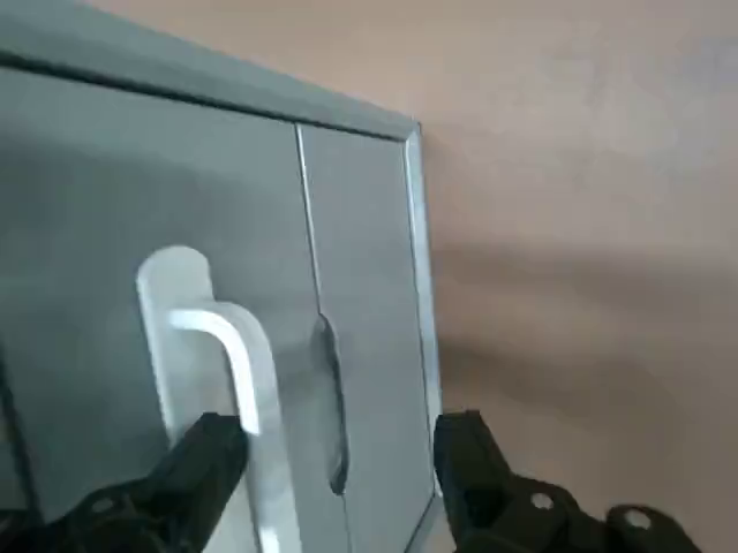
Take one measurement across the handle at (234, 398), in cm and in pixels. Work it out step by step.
Real span ≈ 4.0 cm
Opposite edges: (161, 413), (278, 390)
Apparent span = √((278 − 161)² + (413 − 390)²) = 119 px
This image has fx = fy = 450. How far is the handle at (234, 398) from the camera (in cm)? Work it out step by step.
Distance = focal length × real span ÷ apparent span = 450 × 4.0 ÷ 119 = 15.1 cm
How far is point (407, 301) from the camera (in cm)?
35.6
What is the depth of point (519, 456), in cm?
38.3
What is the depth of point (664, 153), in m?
0.296
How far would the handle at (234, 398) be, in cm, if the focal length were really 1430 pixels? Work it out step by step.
Distance = focal length × real span ÷ apparent span = 1430 × 4.0 ÷ 119 = 48.1 cm
